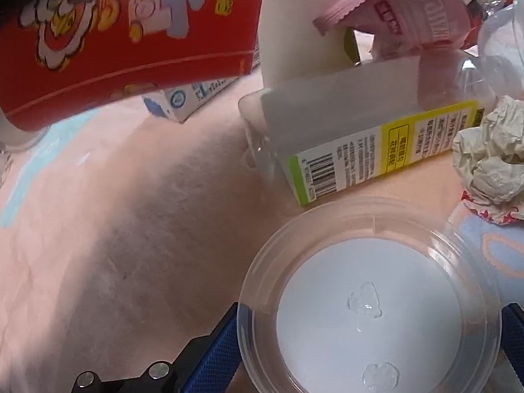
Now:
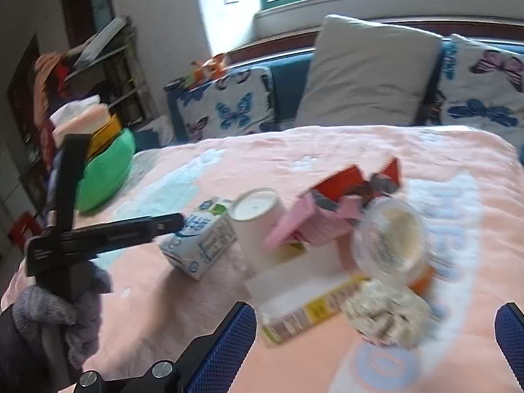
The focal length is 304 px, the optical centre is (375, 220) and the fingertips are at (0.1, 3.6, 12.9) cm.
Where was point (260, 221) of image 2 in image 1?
out of view
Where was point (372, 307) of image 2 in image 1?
out of view
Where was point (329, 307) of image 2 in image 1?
[415, 148]
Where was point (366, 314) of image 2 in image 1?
[506, 153]
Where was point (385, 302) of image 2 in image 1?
out of view
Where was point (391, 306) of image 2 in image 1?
out of view
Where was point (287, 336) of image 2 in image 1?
[328, 193]
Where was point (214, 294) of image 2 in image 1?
[201, 137]
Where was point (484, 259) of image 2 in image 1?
out of view
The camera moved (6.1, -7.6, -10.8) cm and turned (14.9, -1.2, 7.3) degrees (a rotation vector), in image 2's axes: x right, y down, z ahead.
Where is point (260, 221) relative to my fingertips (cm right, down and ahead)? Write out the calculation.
In image 1: out of view, so can't triangulate
Depth ≈ 25.8 cm
Right of the camera ≈ -10.3 cm
Down from the camera ≈ 0.1 cm
Offset = (right, down, depth) − fingertips = (-10.3, 0.1, 25.8) − (0.1, 3.6, 12.9) = (-10.4, -3.5, 12.9) cm
Is that point where the fingertips would close? no
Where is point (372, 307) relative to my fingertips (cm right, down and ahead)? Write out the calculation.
In image 1: out of view, so can't triangulate
Depth ≈ 22.0 cm
Right of the camera ≈ -0.2 cm
Down from the camera ≈ 6.5 cm
Offset = (right, down, depth) − fingertips = (-0.2, 6.5, 22.0) − (0.1, 3.6, 12.9) = (-0.3, 2.9, 9.1) cm
Is that point where the fingertips would close? no
